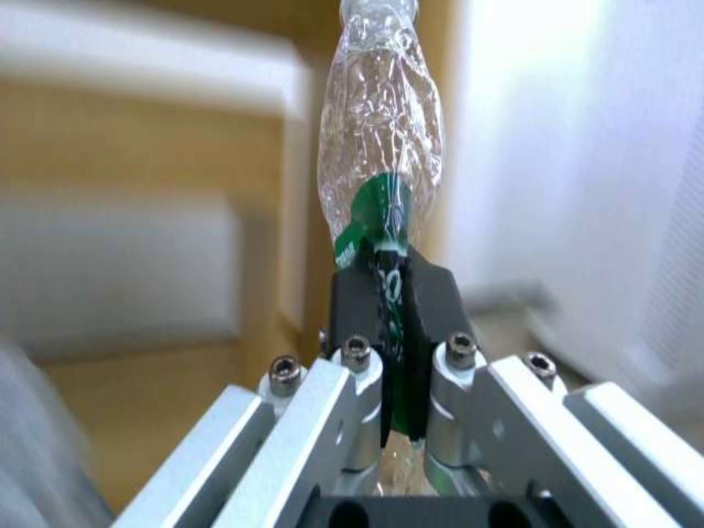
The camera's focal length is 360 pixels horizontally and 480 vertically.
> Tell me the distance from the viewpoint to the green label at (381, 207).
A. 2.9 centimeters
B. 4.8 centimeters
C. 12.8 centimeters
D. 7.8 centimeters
C. 12.8 centimeters
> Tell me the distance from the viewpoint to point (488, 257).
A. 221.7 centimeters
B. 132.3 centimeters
B. 132.3 centimeters
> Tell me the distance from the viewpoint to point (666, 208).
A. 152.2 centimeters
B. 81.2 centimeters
B. 81.2 centimeters
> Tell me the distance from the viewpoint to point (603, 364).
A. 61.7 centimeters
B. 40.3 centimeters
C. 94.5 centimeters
C. 94.5 centimeters
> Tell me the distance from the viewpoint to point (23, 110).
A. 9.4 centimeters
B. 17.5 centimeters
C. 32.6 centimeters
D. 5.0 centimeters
C. 32.6 centimeters
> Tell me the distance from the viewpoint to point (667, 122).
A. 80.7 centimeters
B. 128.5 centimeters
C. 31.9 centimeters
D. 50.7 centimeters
A. 80.7 centimeters
